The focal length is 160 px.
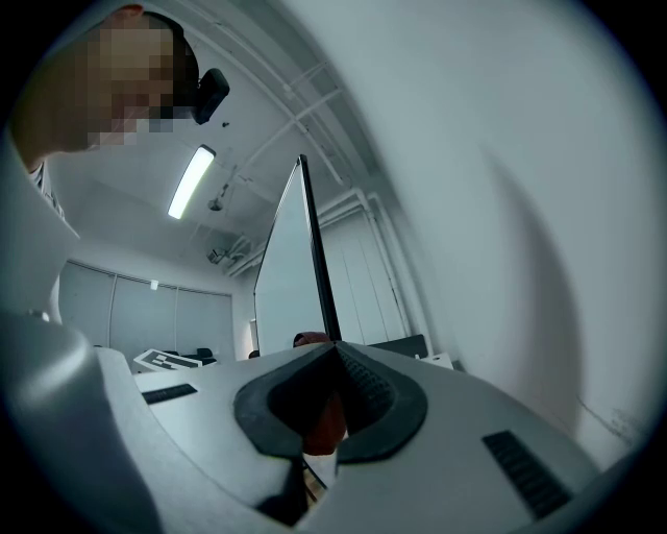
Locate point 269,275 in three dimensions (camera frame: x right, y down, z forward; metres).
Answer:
(-0.272, 0.039, 0.628)

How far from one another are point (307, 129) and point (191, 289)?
11.377ft

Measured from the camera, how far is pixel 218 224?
2872mm

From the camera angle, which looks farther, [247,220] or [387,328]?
[247,220]

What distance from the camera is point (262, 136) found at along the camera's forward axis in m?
1.66

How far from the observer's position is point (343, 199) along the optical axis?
1.94 metres

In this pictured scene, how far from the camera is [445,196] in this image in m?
0.49

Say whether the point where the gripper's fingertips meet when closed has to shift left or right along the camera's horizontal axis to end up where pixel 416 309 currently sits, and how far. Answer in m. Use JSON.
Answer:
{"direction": "right", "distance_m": 0.913}

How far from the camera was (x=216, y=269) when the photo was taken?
3.13 m

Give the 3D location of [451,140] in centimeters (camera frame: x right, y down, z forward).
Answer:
(27.9, -30.1, 26.2)

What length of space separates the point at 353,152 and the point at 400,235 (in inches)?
50.53

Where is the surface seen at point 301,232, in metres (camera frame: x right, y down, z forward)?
(-0.066, -0.069, 0.309)

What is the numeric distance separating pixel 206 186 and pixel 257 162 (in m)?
0.99

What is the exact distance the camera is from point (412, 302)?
5.460 feet

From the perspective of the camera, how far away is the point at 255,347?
307.8 cm

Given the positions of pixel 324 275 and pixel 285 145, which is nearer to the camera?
pixel 324 275

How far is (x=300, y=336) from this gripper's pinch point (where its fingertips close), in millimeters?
93

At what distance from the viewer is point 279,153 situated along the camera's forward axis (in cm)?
194.7

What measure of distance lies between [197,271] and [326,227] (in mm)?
2911

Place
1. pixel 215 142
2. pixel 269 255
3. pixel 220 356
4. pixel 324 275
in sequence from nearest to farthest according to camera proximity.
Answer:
pixel 324 275 → pixel 269 255 → pixel 215 142 → pixel 220 356

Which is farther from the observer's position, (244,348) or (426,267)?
(244,348)

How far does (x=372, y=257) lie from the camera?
202.9 centimetres

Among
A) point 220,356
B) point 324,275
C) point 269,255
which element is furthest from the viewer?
point 220,356

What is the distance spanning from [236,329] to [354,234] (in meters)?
3.17

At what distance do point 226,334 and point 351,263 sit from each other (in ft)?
9.81

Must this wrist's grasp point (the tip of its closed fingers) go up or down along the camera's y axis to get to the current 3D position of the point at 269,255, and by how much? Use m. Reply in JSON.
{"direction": "up", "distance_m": 0.102}

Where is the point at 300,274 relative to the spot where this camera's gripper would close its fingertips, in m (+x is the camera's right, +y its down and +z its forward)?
(-0.061, -0.037, 0.203)
